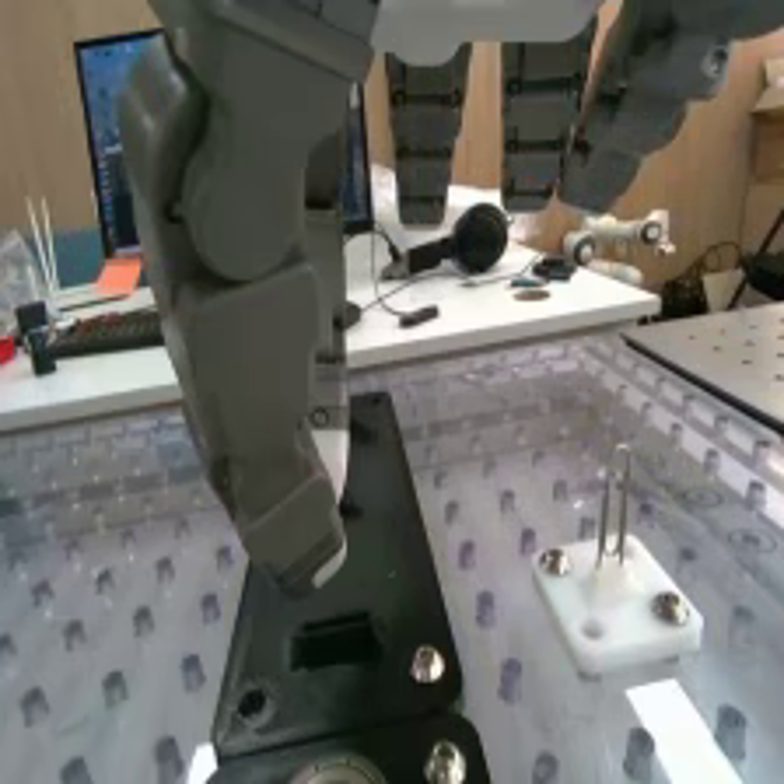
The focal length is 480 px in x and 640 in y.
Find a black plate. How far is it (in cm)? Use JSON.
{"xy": [358, 579], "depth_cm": 17.0}
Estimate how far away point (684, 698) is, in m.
0.130
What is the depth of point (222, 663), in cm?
15.7
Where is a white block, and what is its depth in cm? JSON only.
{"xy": [617, 603], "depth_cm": 15.0}
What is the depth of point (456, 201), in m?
1.053
